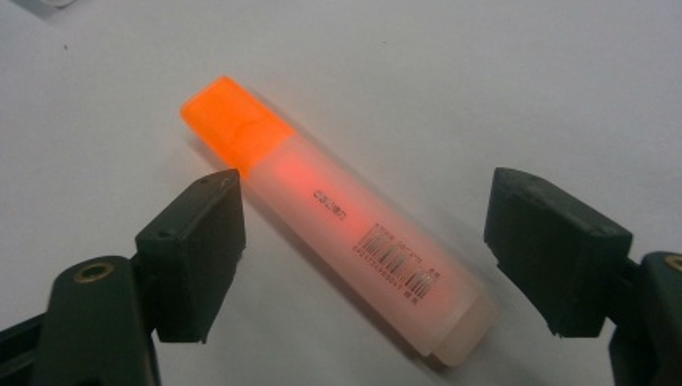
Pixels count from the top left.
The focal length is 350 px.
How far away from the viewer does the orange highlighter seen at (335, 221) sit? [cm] I'd estimate 10.3 centimeters.
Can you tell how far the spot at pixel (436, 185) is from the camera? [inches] Depth: 4.8 inches.
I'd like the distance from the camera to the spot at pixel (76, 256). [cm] It's 12.0 centimeters away.
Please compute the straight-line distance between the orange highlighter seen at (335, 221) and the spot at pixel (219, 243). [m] It comes to 0.034 meters.
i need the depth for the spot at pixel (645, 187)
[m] 0.117 meters.
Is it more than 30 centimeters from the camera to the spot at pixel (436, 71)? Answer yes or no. no
